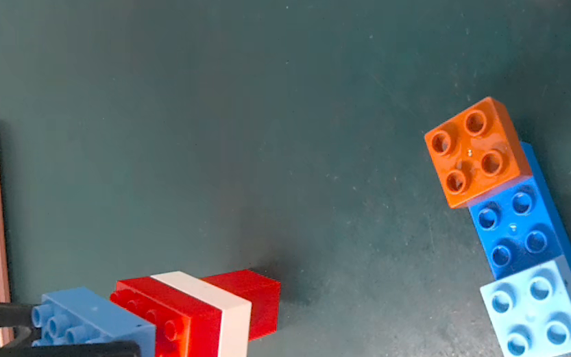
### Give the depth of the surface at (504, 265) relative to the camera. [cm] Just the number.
18

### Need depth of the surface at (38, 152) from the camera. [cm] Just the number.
51

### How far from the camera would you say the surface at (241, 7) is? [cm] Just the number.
33

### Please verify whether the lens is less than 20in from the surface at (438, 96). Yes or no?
Yes.

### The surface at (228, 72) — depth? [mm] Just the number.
331

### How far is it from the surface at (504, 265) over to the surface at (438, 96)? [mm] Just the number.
89

